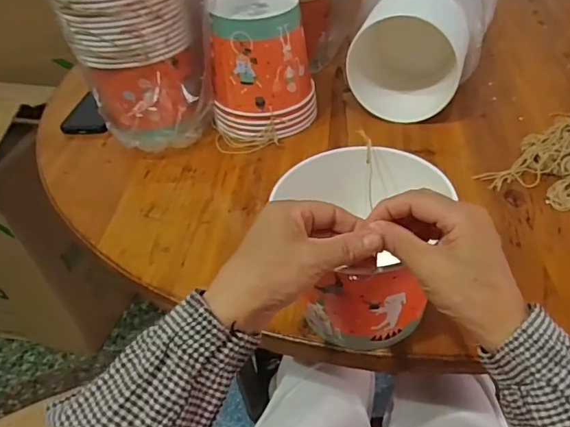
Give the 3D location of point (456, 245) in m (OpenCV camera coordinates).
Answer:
(0.109, 0.020, 0.300)

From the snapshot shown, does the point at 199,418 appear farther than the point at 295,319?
No

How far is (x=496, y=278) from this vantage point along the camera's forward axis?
29.3cm

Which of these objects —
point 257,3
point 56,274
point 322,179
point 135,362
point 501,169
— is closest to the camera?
point 135,362

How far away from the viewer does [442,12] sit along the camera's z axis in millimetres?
684

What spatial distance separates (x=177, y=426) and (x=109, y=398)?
0.041 m

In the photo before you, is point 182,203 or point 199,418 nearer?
point 199,418

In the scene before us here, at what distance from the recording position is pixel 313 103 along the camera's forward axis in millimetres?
790

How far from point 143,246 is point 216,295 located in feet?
1.084

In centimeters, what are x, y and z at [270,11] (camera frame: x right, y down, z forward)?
(-1.8, -28.1, 70.1)

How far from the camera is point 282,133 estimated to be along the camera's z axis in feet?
2.467

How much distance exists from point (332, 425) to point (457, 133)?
1.496 ft

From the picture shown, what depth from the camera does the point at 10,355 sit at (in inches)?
57.33

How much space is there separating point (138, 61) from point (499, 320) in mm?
577

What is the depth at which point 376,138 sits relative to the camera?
29.16 inches

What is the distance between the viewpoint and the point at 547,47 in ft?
2.942

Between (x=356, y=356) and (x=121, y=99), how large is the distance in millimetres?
502

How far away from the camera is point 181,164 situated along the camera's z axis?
0.736 meters

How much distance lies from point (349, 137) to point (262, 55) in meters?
0.177

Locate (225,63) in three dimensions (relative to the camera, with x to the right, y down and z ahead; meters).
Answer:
(-0.082, -0.210, 0.708)

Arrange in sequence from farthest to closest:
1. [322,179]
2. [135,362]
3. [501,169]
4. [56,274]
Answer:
[56,274]
[501,169]
[322,179]
[135,362]

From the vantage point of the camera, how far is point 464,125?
744 millimetres

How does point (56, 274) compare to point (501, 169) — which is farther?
point (56, 274)
